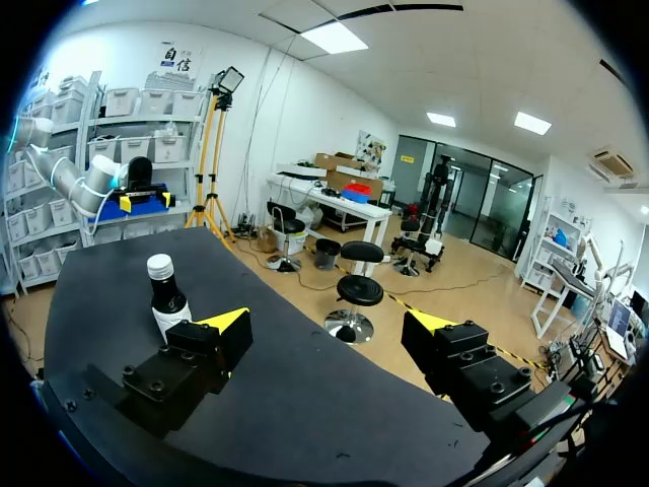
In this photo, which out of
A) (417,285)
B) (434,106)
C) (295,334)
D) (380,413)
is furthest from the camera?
(434,106)

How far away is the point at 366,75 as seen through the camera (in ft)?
8.295

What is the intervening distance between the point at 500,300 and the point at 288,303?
2.905 meters

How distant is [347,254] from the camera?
4.791ft

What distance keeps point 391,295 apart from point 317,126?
268.6 cm

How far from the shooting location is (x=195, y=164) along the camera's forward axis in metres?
1.566

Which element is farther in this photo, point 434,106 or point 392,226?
point 392,226

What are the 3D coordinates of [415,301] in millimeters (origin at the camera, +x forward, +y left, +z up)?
(1930, -847, -619)

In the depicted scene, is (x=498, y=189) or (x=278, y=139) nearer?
(x=278, y=139)

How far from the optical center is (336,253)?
220.7cm

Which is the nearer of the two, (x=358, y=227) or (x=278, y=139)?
(x=278, y=139)

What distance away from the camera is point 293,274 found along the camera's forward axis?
2.059 m

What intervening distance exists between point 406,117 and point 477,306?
4209 mm

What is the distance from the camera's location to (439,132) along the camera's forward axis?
437.5 centimetres

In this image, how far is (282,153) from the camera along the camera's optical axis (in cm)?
279.7

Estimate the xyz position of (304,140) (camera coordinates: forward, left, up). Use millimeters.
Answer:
(2987, 375, 1492)

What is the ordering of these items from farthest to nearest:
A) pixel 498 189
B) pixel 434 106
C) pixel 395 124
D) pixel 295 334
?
pixel 395 124
pixel 498 189
pixel 434 106
pixel 295 334

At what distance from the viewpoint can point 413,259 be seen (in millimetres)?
2870

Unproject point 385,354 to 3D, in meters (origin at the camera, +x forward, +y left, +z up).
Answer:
(1.280, -0.387, -0.792)

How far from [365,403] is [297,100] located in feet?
10.689

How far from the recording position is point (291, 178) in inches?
90.71

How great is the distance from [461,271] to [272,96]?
3666 millimetres

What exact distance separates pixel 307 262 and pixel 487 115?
142.50 inches
